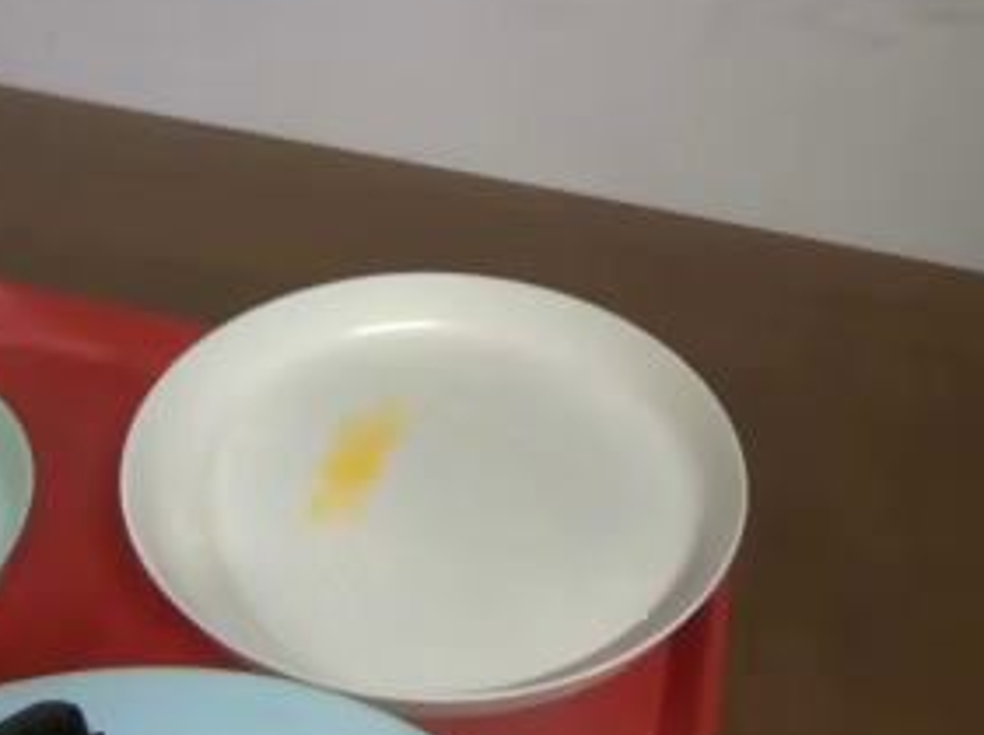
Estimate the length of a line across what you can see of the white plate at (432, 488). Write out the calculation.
Physical span ≈ 18.4 cm
Edges: (146, 403), (724, 572)
Span in pixels = √((724 − 146)² + (572 − 403)²) = 602 px
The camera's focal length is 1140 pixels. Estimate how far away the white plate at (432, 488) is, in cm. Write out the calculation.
Distance = focal length × physical span / span in pixels = 1140 × 18.4 / 602 = 34.8 cm
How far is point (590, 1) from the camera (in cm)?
57.4
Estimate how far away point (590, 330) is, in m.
0.421
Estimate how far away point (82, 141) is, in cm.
57.6
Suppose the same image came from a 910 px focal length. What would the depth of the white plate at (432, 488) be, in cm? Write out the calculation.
Distance = focal length × physical span / span in pixels = 910 × 18.4 / 602 = 27.8 cm
